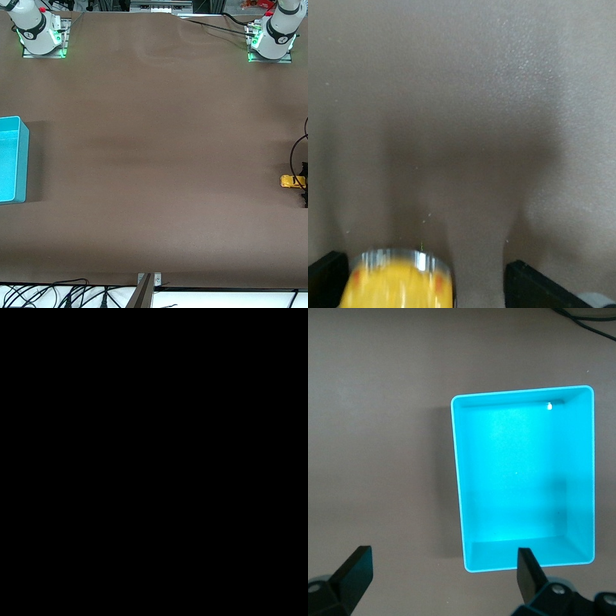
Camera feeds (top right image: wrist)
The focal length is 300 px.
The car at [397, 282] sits 2.3 in from the gripper's fingertips.
